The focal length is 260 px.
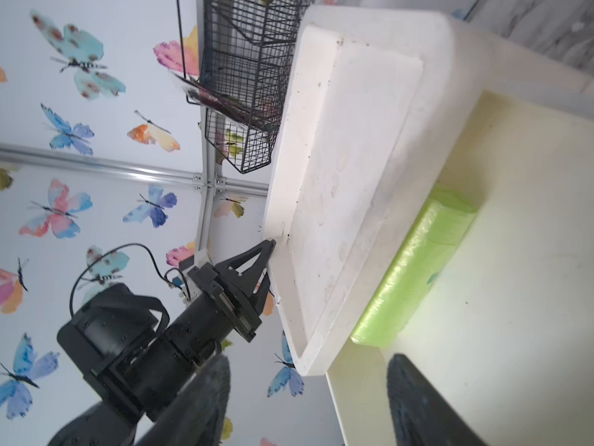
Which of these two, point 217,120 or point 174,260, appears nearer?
point 217,120

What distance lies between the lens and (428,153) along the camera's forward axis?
4.64 inches

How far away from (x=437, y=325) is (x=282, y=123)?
238mm

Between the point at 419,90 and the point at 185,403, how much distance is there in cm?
13.9

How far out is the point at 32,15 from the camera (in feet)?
1.340

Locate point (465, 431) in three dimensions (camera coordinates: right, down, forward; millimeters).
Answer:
(40, 46, 60)

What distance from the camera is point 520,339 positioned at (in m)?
0.146

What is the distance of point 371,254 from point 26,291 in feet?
2.544

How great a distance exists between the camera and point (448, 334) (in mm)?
190

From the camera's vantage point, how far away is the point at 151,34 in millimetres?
436

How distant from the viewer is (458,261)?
18.6 centimetres

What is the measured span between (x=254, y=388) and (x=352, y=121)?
61.4cm

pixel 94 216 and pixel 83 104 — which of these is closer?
pixel 83 104

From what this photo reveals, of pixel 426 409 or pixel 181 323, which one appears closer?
pixel 426 409

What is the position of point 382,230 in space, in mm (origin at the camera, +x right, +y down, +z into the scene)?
(48, 4, 143)

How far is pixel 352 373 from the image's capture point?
0.234m

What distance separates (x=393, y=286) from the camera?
0.186 metres
